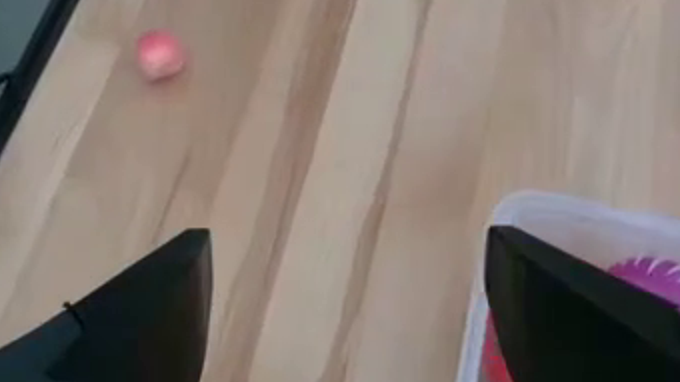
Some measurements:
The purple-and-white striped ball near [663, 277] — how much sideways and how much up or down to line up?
6.3 inches to the right, 4.0 inches down

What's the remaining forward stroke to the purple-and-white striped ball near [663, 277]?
6.1 inches

